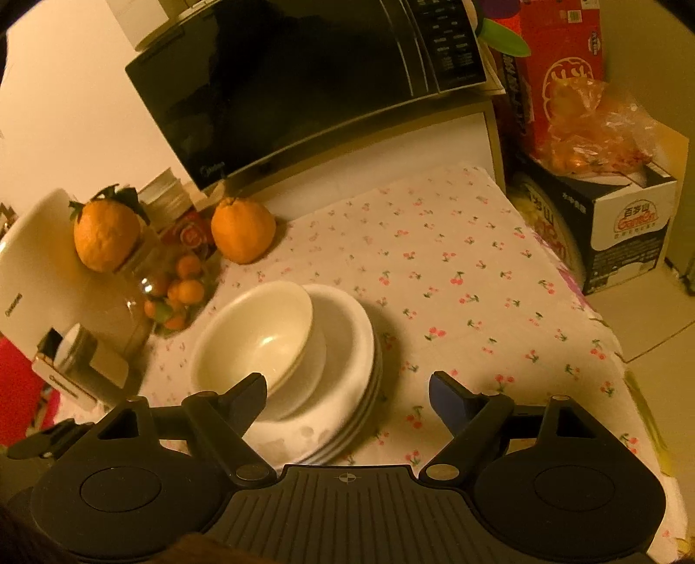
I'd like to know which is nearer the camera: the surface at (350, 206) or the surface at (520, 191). The surface at (350, 206)
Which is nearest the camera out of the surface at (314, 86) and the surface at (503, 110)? The surface at (314, 86)
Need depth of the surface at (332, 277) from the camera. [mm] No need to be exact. 369 mm
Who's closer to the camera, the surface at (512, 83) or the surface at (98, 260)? The surface at (98, 260)
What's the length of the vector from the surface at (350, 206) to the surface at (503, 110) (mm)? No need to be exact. 460 mm
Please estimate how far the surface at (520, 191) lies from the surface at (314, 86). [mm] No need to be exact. 544 mm
